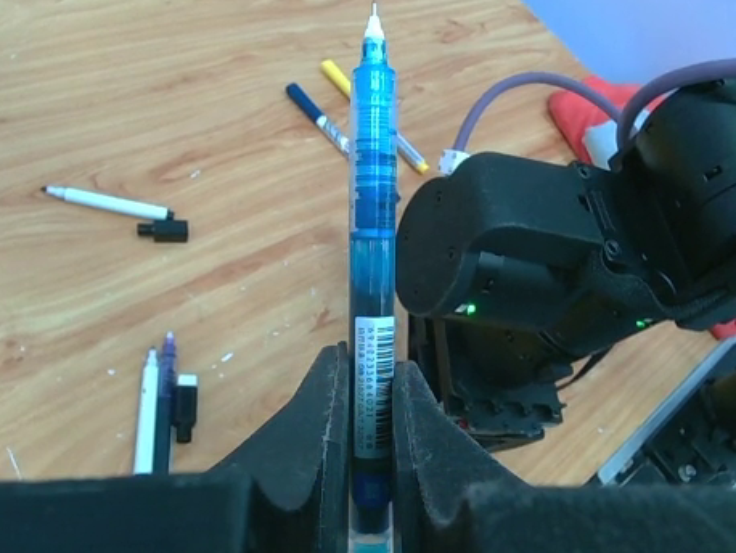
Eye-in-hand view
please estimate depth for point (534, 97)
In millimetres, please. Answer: 692 mm
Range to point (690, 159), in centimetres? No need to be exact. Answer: 22 cm
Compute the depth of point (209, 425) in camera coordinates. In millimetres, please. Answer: 380 mm
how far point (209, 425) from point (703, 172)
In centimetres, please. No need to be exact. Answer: 30 cm
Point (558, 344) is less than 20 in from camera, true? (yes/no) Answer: Yes
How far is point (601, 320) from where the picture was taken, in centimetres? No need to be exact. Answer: 26 cm
